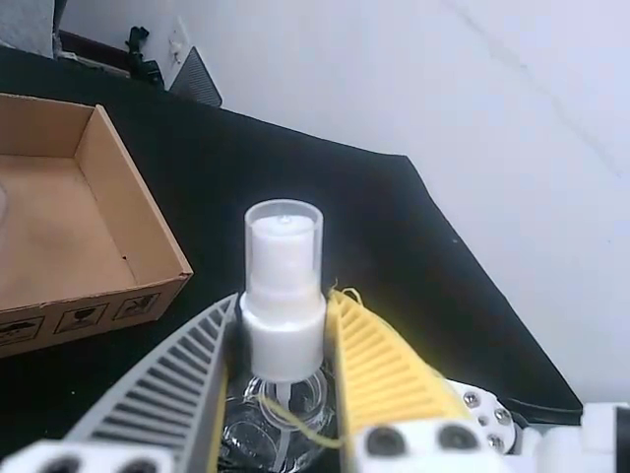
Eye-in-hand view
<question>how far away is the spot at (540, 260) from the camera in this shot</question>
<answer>It's roughly 68.2 cm from the lens.</answer>
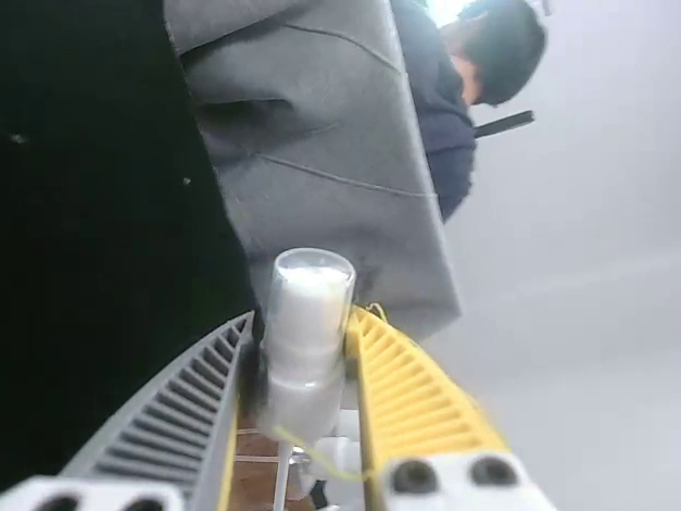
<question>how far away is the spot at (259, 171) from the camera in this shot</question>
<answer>It's roughly 61.5 cm from the lens.</answer>
